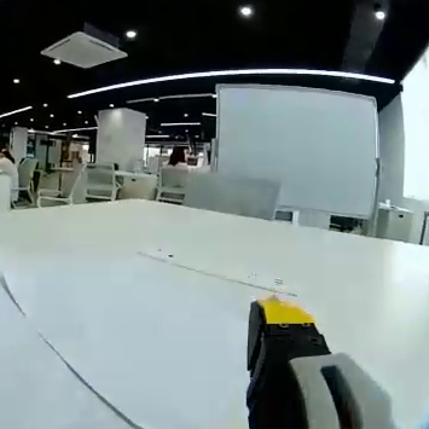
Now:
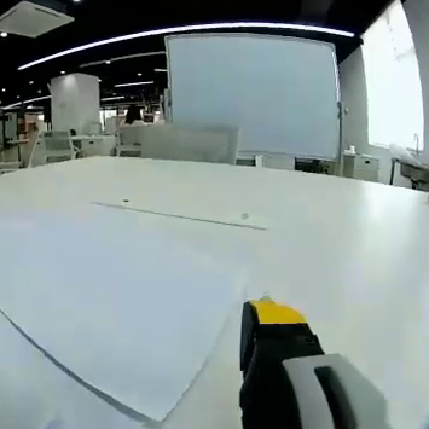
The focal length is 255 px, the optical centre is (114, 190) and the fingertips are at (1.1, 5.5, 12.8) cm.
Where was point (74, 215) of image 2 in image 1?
[119, 264]
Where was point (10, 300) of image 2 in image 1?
[63, 339]
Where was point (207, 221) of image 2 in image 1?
[243, 284]
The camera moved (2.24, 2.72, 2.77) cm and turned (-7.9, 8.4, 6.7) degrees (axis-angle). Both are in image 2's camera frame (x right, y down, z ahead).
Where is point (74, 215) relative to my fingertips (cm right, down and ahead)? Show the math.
In image 1: (119, 264)
Lens distortion: too large to triangulate
Estimated depth ≈ 37.8 cm
Right of the camera = (x − centre x) × depth ÷ focal length = (74 − 114) × 37.8 ÷ 255 = -5.9 cm
Down from the camera = (y − centre y) × depth ÷ focal length = (215 − 190) × 37.8 ÷ 255 = 3.7 cm
Offset = (right, down, depth) − fingertips = (-5.9, 3.7, 37.8) − (1.1, 5.5, 12.8) = (-7.0, -1.8, 25.0) cm
Between the fingers? no
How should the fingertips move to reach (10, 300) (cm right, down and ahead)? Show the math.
In image 1: (63, 339)
Lens distortion: too large to triangulate
Estimated depth ≈ 17.6 cm
Right of the camera ≈ -8.2 cm
Down from the camera ≈ 8.7 cm
Offset = (right, down, depth) − fingertips = (-8.2, 8.7, 17.6) − (1.1, 5.5, 12.8) = (-9.3, 3.2, 4.8) cm
Between the fingers? no
